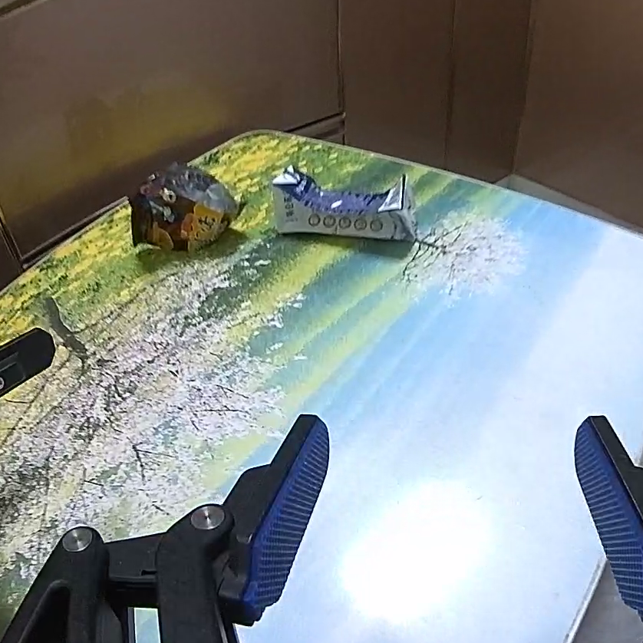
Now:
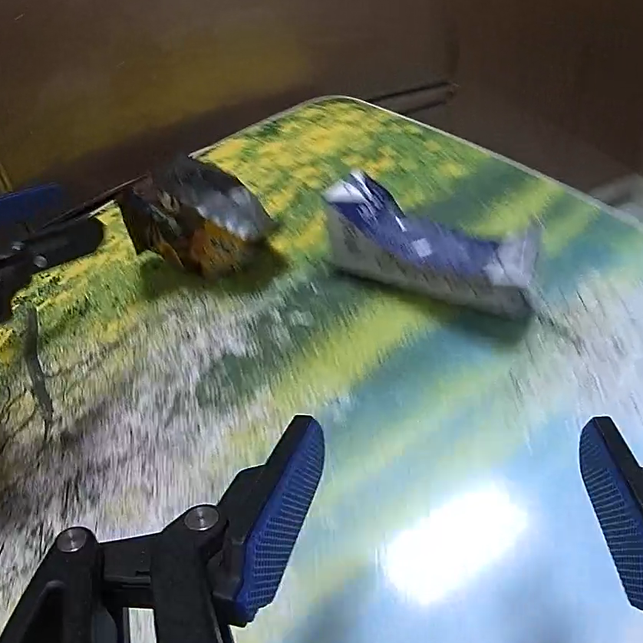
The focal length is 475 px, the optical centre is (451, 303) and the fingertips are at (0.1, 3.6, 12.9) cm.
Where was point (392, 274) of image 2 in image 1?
[318, 227]
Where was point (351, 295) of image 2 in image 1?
[293, 245]
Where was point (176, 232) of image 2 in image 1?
[170, 219]
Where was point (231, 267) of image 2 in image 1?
[209, 239]
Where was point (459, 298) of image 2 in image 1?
[363, 234]
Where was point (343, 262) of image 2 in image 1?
[284, 228]
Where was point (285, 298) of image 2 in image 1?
[249, 253]
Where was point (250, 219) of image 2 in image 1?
[225, 202]
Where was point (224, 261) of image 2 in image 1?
[206, 234]
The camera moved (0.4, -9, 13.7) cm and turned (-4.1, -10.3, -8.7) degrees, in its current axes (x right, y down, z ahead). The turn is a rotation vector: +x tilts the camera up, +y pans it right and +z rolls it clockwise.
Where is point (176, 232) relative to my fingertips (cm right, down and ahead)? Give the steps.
In image 1: (170, 219)
Lens distortion: too large to triangulate
Depth by eye ≈ 25.1 cm
Right of the camera ≈ -16.7 cm
Down from the camera ≈ -4.3 cm
From the fingertips = (right, down, depth) - fingertips = (-16.7, -4.3, 25.1) - (0.1, 3.6, 12.9) = (-16.8, -7.9, 12.2) cm
Would closing now pinch that exact spot? no
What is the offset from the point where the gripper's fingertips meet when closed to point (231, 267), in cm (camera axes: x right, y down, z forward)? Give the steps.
In image 1: (209, 239)
Lens distortion: too large to triangulate
Depth by eye ≈ 27.4 cm
Right of the camera ≈ -13.8 cm
Down from the camera ≈ -2.3 cm
From the fingertips = (right, down, depth) - fingertips = (-13.8, -2.3, 27.4) - (0.1, 3.6, 12.9) = (-13.9, -5.9, 14.5) cm
Would closing now pinch that exact spot? no
